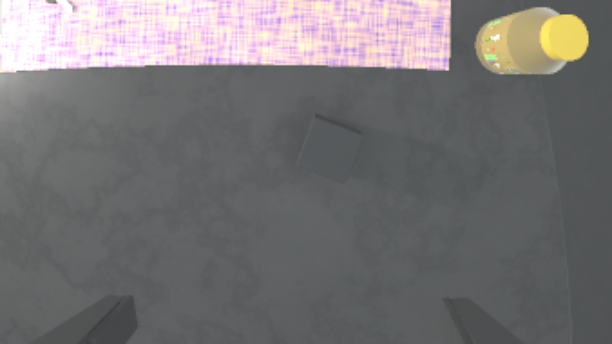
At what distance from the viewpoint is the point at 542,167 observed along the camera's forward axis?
0.411 metres

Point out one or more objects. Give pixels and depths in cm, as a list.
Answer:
- bottle (531, 42): 29.4 cm

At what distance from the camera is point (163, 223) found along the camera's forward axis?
0.428m

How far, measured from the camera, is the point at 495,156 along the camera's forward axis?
0.410 m

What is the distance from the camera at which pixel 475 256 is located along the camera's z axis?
0.428m

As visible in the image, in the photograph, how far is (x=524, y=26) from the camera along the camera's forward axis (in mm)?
299

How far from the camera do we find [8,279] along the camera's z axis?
0.445 metres

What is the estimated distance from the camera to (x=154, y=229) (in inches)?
16.88
